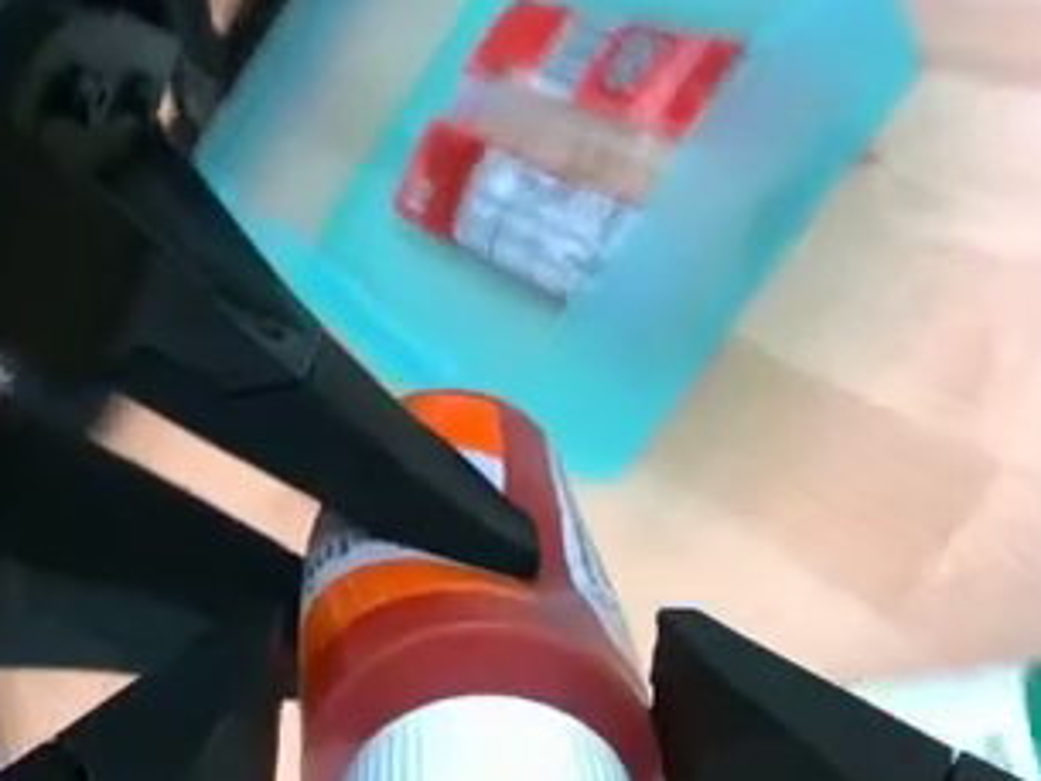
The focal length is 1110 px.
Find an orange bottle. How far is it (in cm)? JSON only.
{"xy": [472, 728], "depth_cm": 9.1}
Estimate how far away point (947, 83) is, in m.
0.32
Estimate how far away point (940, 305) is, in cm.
29.6
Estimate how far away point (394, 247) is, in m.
0.48
